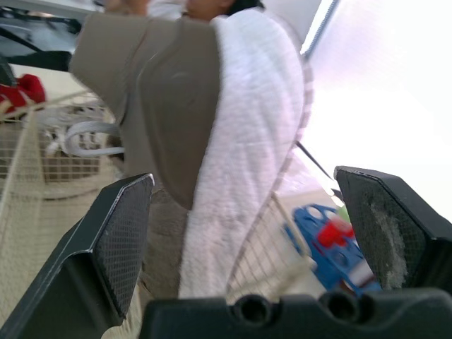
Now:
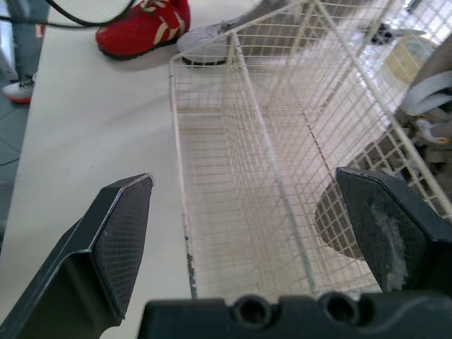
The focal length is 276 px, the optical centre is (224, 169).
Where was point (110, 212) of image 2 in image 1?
on the gripper
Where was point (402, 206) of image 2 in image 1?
on the gripper
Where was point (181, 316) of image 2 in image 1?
on the gripper
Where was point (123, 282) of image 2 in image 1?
on the gripper
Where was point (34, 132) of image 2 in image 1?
out of view
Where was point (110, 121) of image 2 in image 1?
out of view
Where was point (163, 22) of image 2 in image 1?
[7, 99]
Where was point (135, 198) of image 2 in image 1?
on the gripper
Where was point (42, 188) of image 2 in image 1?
out of view
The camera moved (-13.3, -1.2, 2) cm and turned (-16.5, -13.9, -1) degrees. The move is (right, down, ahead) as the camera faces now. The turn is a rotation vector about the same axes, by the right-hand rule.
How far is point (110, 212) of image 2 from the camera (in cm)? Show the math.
Same point in image 1: it moves with the camera, so can't triangulate
Estimated depth ≈ 6.8 cm
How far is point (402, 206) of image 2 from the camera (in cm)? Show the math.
Same point in image 1: it moves with the camera, so can't triangulate
Estimated depth ≈ 6.6 cm
